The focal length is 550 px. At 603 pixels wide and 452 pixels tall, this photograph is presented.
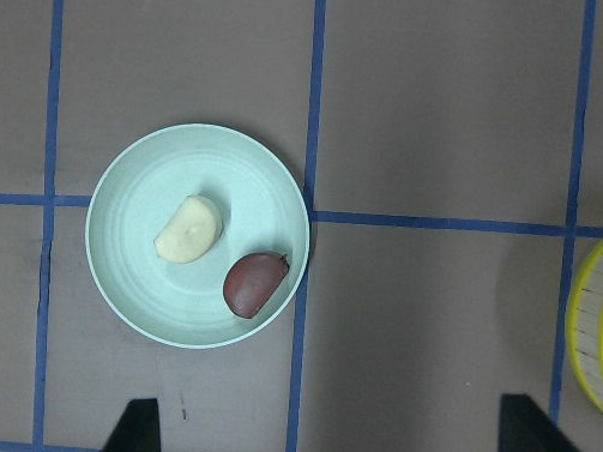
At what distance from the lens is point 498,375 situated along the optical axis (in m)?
0.53

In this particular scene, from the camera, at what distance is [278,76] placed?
1.683 ft

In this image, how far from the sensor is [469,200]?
52.1 centimetres

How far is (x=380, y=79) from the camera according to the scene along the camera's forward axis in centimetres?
51.3

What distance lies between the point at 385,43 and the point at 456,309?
0.26 metres

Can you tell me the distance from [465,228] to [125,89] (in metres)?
0.34

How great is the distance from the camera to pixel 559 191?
20.48 inches

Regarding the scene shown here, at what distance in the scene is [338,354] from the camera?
53.1 cm

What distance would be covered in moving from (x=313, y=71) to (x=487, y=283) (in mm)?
256

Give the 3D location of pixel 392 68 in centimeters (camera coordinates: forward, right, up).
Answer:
(51.3, 8.4, 14.6)

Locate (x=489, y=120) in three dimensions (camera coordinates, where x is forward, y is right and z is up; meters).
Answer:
(0.516, 0.174, 0.098)

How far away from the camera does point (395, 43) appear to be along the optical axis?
511 mm

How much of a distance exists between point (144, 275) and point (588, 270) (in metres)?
0.41

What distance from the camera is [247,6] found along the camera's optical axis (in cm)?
50.9

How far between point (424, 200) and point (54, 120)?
35.7cm

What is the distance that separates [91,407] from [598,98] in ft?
1.83

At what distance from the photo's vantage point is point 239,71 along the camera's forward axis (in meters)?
0.51

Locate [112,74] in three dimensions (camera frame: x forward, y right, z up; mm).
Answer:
(512, -178, 142)
